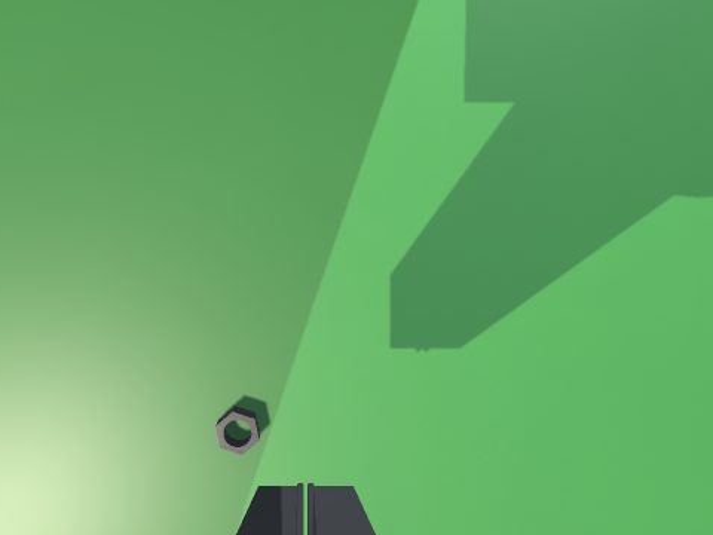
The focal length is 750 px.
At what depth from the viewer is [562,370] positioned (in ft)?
0.613

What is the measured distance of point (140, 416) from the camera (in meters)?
0.182

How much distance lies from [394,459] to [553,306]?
0.055 meters

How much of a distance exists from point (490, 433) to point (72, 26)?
0.140 m

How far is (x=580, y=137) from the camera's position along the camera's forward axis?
180 millimetres

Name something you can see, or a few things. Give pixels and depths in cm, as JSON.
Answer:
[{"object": "nut", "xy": [230, 442], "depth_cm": 18.1}]

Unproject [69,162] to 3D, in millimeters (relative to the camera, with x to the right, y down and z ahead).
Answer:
(-68, -25, 173)

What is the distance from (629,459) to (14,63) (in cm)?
17.8

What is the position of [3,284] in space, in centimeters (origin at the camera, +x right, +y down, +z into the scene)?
(-8.5, 0.4, 17.6)

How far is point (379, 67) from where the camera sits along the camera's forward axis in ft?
0.573

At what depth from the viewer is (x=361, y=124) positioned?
176 mm

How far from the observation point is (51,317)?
0.583 ft

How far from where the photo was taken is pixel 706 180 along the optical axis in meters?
0.183

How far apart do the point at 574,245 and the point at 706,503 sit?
7.5cm

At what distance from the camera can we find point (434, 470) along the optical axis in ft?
0.618
